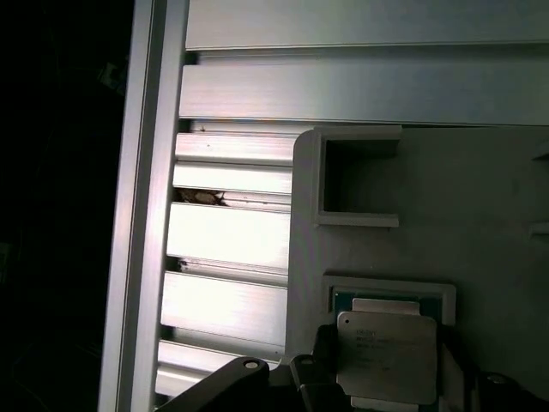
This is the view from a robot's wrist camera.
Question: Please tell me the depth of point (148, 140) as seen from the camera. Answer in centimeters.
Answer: Estimated at 19.1 centimeters.

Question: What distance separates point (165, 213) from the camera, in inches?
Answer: 7.4 inches, roughly.

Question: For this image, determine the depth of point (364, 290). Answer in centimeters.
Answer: Depth: 15.0 centimeters.

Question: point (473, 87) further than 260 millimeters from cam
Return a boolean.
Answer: False

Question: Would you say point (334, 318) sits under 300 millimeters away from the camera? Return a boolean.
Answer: True

